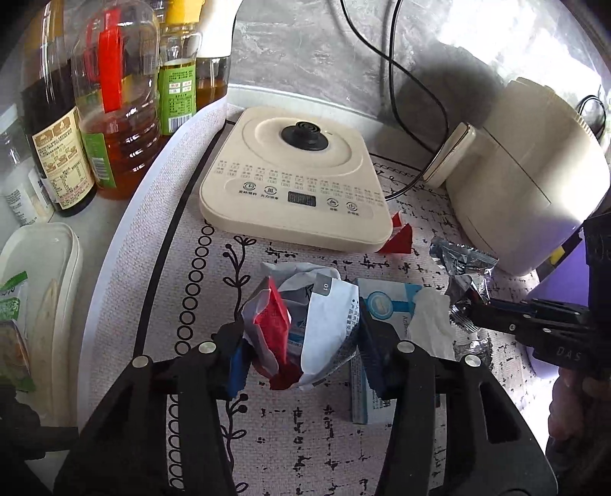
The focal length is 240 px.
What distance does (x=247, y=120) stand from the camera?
0.844ft

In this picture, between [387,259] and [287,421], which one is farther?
[387,259]

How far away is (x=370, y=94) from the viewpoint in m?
0.29

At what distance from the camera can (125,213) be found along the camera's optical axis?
12.7cm

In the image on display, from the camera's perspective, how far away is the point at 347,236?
0.596ft

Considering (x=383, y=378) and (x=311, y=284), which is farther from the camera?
(x=311, y=284)

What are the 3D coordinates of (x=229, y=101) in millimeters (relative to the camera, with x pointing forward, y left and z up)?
(287, 111, 211)

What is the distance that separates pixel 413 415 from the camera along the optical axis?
4.6 centimetres

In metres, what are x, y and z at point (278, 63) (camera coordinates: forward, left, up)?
(0.255, 0.036, 0.254)

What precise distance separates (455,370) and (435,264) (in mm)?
192

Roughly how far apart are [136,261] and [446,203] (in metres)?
0.40

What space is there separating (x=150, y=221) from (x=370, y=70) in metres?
0.34

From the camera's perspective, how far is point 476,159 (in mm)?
255

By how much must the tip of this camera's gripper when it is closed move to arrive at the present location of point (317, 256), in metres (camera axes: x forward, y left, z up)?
(0.068, -0.011, 0.025)

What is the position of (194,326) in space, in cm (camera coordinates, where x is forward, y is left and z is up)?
(13.8, 7.3, -5.4)

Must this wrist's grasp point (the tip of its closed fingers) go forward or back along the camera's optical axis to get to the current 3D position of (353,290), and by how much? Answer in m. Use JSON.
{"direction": "back", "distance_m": 0.023}

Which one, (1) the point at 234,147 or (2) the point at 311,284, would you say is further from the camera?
(1) the point at 234,147

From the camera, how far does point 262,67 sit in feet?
0.85

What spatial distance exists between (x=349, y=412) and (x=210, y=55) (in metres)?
0.36

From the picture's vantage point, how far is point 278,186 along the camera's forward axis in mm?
196

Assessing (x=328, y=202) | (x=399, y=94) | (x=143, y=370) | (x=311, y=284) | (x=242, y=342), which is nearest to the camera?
(x=143, y=370)

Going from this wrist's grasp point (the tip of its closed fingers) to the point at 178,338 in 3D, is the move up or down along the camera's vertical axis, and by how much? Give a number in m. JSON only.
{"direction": "down", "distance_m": 0.027}

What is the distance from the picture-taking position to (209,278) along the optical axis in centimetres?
16.1

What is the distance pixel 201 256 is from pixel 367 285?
5.01 inches

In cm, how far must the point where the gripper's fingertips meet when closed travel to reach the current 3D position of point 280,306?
3.9

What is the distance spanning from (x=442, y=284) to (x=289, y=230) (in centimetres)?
17.2

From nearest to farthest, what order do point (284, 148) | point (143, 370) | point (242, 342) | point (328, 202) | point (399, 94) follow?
1. point (143, 370)
2. point (242, 342)
3. point (328, 202)
4. point (284, 148)
5. point (399, 94)
